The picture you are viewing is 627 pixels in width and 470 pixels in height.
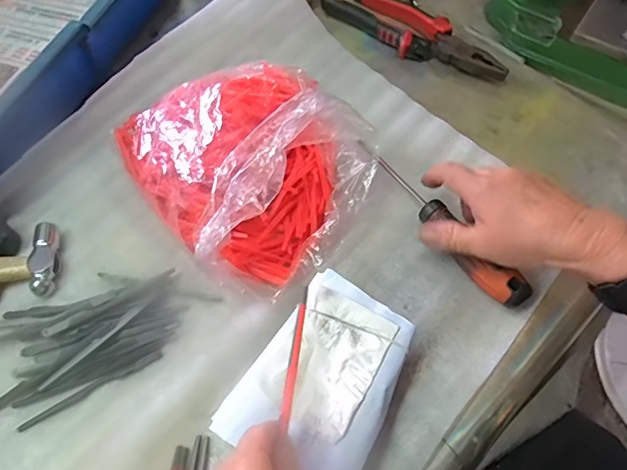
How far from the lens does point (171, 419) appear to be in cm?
33.1

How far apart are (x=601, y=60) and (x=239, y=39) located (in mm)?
381

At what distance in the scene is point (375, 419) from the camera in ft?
0.982

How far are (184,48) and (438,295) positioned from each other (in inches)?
13.34

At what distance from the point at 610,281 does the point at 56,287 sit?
405 millimetres

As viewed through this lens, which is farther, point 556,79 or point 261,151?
point 556,79

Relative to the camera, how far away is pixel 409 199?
1.397 ft

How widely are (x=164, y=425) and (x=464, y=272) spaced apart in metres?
0.253

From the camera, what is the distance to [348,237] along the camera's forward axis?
0.412 metres

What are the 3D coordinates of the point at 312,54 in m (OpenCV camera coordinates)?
(-0.001, -0.198, 0.528)

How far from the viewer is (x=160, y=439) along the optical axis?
324 millimetres

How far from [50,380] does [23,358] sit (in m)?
0.028

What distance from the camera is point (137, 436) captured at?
32.3 centimetres

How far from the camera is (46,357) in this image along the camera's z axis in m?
0.357

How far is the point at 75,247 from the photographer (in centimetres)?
41.2

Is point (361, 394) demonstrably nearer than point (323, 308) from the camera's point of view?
Yes

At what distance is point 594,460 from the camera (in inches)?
14.28

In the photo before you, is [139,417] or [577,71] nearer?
[139,417]

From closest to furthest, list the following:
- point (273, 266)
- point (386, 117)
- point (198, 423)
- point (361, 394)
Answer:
point (361, 394) < point (198, 423) < point (273, 266) < point (386, 117)

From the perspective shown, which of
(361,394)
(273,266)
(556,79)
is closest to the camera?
(361,394)

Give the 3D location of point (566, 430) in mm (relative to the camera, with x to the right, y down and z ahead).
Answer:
(203, 156, 384)

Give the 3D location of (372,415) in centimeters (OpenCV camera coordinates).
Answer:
(3.7, 11.3, 29.9)

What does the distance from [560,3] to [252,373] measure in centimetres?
53.0
